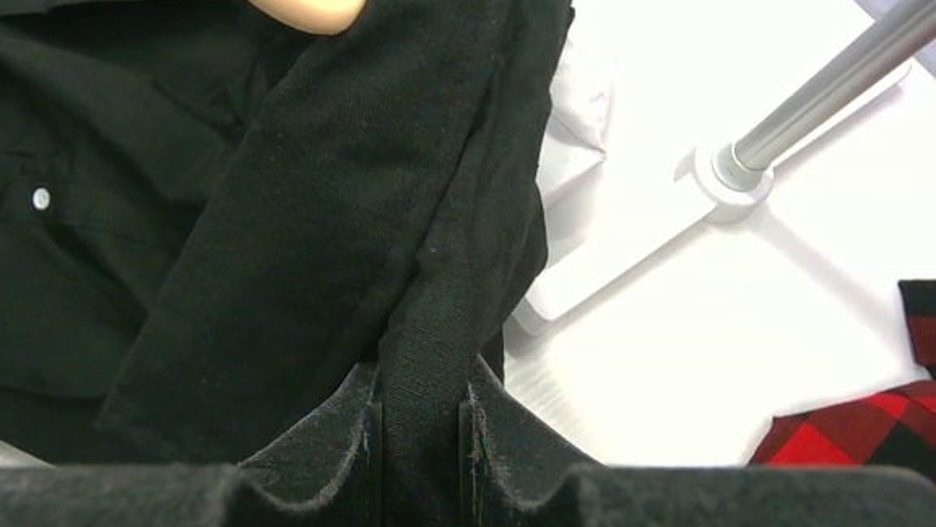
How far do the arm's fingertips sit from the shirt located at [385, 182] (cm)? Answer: 5.1 centimeters.
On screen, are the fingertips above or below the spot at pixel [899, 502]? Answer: Above.
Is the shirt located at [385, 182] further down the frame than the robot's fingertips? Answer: No.
